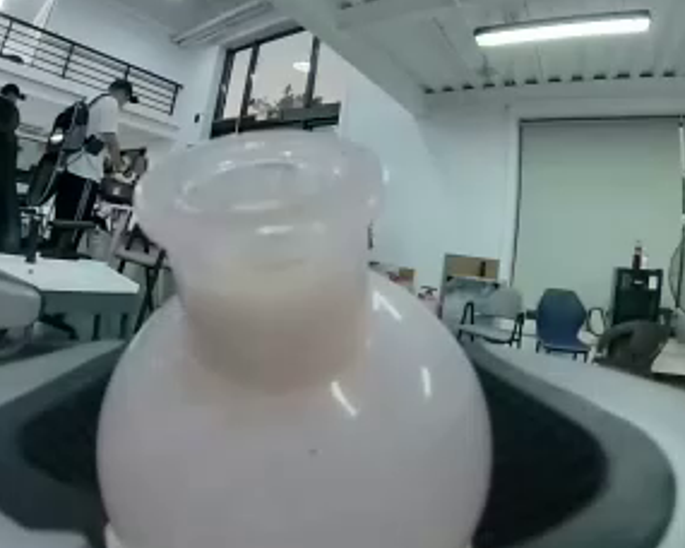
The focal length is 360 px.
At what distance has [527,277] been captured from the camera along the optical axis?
3.725 m

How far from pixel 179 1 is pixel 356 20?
252.12 inches

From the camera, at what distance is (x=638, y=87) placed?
275.1cm

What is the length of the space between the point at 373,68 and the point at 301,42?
357.4 centimetres

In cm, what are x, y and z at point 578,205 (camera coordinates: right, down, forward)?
(240.7, -57.9, 336.9)

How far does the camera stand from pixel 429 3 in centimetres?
200.4

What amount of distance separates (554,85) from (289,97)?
425.5 centimetres

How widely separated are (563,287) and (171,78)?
8.561 meters

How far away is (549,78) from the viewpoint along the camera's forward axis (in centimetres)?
312.2

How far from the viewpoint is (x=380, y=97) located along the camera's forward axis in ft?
14.368

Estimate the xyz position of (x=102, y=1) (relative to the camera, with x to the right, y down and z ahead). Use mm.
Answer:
(-5127, -5514, 5207)

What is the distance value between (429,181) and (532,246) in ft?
4.459

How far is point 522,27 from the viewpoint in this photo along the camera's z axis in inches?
73.64

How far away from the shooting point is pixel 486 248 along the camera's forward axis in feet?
12.628

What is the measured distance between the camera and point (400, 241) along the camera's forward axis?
437.6cm

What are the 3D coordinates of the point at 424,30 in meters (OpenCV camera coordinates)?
(0.742, -1.993, 2.561)

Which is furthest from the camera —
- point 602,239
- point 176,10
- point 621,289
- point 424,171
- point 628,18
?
point 176,10

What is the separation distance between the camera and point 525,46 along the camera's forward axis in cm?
261.2

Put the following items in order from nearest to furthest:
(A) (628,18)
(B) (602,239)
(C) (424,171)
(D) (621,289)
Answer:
1. (A) (628,18)
2. (D) (621,289)
3. (B) (602,239)
4. (C) (424,171)

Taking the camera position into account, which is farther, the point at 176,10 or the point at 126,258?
the point at 176,10

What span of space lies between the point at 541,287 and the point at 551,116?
5.836ft

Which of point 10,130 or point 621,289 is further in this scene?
point 621,289

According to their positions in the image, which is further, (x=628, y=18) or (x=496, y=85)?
(x=496, y=85)
